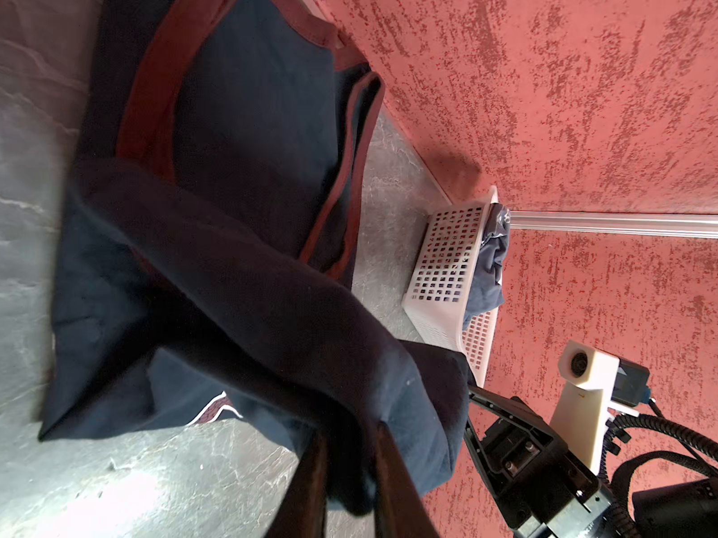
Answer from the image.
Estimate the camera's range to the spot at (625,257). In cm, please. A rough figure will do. 64 centimetres
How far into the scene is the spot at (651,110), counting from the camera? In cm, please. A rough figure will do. 33 centimetres
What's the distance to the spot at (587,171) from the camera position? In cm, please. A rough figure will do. 48 centimetres
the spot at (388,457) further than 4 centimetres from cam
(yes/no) yes
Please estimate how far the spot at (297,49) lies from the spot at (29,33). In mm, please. 157 millimetres
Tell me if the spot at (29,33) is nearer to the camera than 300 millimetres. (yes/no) yes
